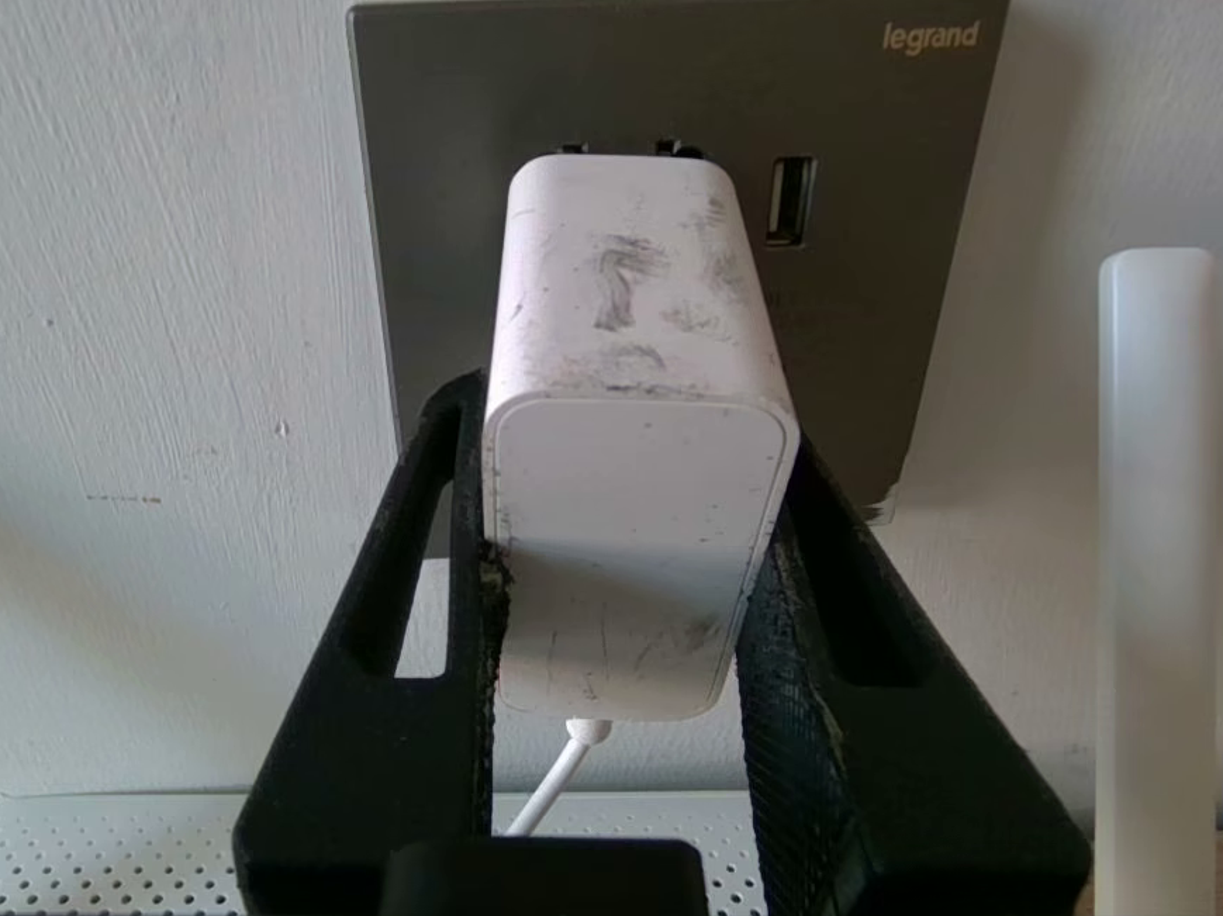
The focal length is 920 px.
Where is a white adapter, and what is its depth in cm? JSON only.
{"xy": [639, 445], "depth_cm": 9.0}
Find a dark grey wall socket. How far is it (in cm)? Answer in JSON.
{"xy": [814, 86], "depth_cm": 12.2}
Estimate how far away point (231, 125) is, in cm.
12.9
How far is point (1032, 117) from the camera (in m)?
0.134
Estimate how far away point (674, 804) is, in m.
0.202
